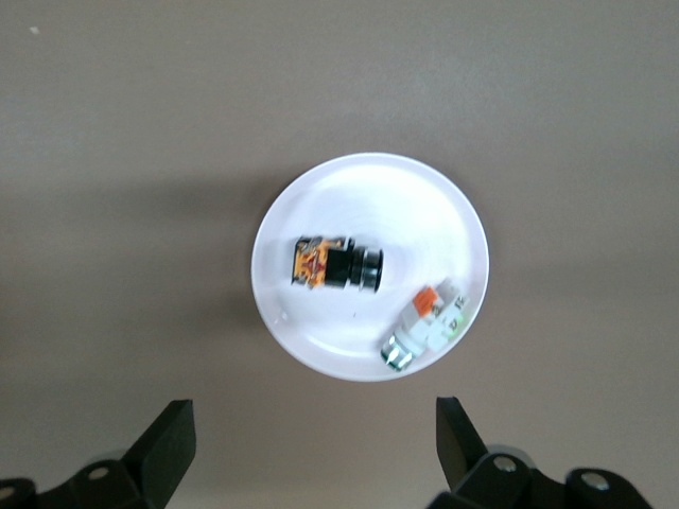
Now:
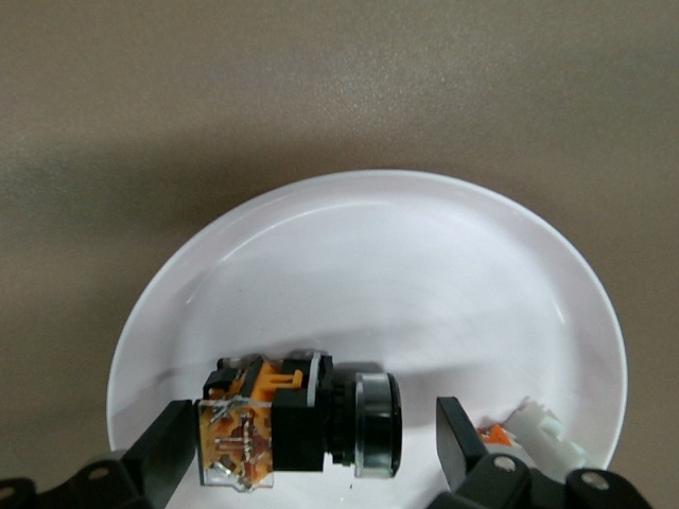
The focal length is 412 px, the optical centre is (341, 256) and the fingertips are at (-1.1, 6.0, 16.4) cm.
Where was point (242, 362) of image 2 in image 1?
[313, 237]
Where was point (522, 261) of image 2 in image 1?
[448, 207]
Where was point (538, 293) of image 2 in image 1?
[456, 225]
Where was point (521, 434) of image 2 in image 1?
[441, 292]
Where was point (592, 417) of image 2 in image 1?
[475, 287]
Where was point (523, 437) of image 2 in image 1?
[442, 293]
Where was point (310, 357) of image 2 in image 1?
[344, 240]
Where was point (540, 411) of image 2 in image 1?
[452, 283]
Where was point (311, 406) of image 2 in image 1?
[345, 251]
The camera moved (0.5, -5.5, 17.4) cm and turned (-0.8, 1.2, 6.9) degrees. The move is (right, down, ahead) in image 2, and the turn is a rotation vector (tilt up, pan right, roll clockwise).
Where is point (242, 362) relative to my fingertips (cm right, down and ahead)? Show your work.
Match in image 1: (313, 237)
Lens distortion: small
With the camera's turn undone = (313, 237) rotated by (0.8, -1.2, -6.9) degrees = (302, 235)
Disparity in y = 235 - 362 = -127 px
Pixels from centre = 235 - 256 = -21 px
Depth = (focal length · move down - pixels from centre · move ahead) / disparity = (412 · (-5.5) - (-21) · 17.4) / (-127) = (-2266 - (-365.4)) / (-127) = -1900.6 / (-127) = 15.0 cm
Right of the camera = (x - centre x) · depth / focal length = (242 - 341) · 15.0 / 412 = -3.6 cm
Down from the camera = (y - centre y) · depth / focal length = (362 - 256) · 15.0 / 412 = 3.9 cm
Offset = (right, down, depth) - fingertips = (-3.6, 3.9, 15.0) - (-1.1, 6.0, 16.4) = (-2.5, -2.1, -1.4) cm
Between the fingers? no
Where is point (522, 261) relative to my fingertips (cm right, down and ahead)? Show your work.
Match in image 1: (448, 207)
Lens distortion: small
With the camera's turn undone = (448, 207) rotated by (0.8, -1.2, -6.9) degrees = (432, 189)
Disparity in x = 432 - 522 = -90 px
Pixels from centre = 432 - 341 = 91 px
Depth = (focal length · move right - pixels from centre · move ahead) / disparity = (412 · 0.5 - 91 · 17.4) / (-90) = (206 - 1583.4) / (-90) = -1377.4 / (-90) = 15.3 cm
Right of the camera = (x - centre x) · depth / focal length = (522 - 341) · 15.3 / 412 = 6.7 cm
Down from the camera = (y - centre y) · depth / focal length = (261 - 256) · 15.3 / 412 = 0.2 cm
Offset = (right, down, depth) - fingertips = (6.7, 0.2, 15.3) - (-1.1, 6.0, 16.4) = (7.8, -5.8, -1.1) cm
Between the fingers? no
